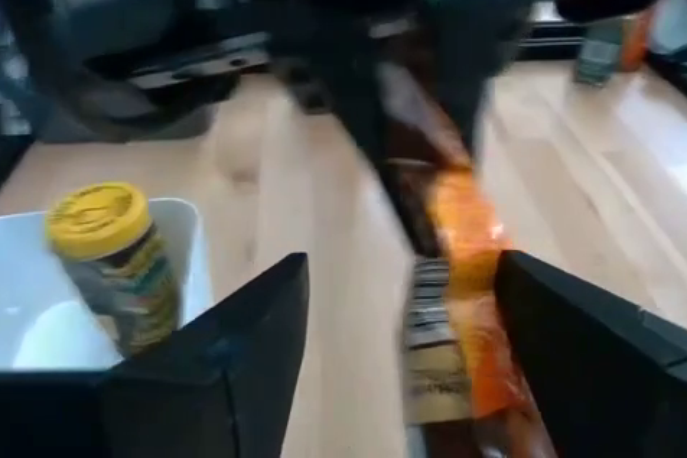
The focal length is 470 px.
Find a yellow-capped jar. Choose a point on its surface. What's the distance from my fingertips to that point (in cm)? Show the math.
Where the fingertips would meet: at (399, 276), depth ~ 10.9 cm
Yellow-capped jar: at (104, 239), depth ~ 22.9 cm
Forward = object depth - fingertip depth = 22.9 - 10.9 = 12.0 cm
Right of the fingertips ~ -13.3 cm
Down from the fingertips ~ 0.2 cm
Total distance = sqrt(forward**2 + right**2 + down**2) = sqrt(12.0**2 + (-13.3)**2 + 0.2**2) = 17.9 cm
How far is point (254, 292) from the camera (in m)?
0.08
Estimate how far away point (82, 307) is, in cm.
32.6
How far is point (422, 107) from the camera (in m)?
0.13
